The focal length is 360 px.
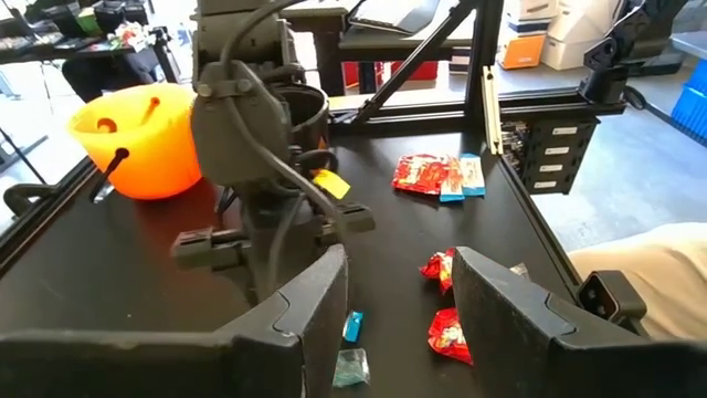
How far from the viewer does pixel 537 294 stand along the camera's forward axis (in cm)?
7.1

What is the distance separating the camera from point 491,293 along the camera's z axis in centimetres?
7.5

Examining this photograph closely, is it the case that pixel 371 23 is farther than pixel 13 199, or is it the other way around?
pixel 371 23

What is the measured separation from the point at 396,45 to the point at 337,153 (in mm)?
441

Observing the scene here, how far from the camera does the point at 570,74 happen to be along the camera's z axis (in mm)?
2817

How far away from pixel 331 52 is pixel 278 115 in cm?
85.3

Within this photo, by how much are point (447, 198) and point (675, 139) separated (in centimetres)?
228.1

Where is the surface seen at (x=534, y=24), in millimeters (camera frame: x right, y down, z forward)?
(1398, -1399, 2794)

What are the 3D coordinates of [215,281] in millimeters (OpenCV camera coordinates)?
(-171, 96, 435)

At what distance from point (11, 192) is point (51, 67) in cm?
318.2

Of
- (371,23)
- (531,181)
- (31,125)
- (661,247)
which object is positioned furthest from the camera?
(31,125)

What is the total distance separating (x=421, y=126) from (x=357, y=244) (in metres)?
0.319

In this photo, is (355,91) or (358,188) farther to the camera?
(355,91)

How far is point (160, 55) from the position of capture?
194.1 centimetres

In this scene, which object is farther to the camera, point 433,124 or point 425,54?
point 433,124

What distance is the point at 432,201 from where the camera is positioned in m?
0.517

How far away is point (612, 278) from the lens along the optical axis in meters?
0.330

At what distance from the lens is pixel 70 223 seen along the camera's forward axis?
54.3 centimetres

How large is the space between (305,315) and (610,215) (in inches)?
75.31

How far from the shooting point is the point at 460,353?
332 millimetres

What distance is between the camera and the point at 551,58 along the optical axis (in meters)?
2.902

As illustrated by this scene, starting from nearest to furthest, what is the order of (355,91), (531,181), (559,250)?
1. (559,250)
2. (531,181)
3. (355,91)

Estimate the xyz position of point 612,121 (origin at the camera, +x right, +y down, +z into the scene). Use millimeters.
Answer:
(1609, -512, 2227)
